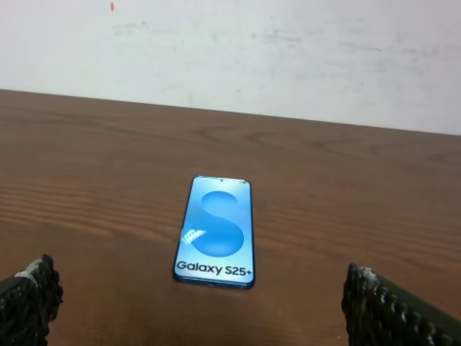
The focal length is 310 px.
**What's the depth to the phone near (215,251)? Give it in centimeters. Leave out the unit.**
30

**lateral offset of the phone near (215,251) from the gripper fingers? Give it in centimeters. Leave out the unit. Use signs: + is right.**
+1

